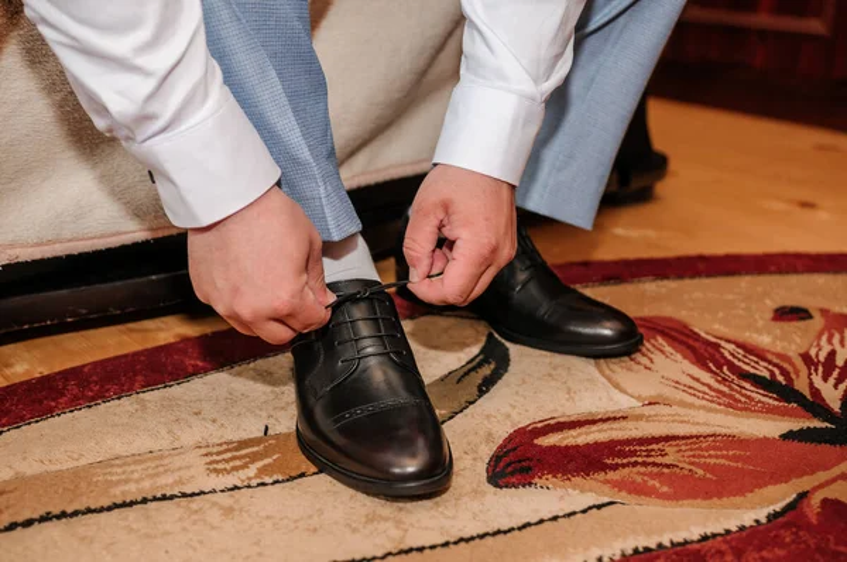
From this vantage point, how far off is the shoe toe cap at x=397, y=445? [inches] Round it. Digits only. 40
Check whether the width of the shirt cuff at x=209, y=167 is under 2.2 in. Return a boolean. false
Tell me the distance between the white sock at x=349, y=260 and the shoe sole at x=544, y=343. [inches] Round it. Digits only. 10
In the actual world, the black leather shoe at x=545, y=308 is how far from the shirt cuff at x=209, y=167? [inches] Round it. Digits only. 17
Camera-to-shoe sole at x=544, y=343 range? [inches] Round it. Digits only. 50
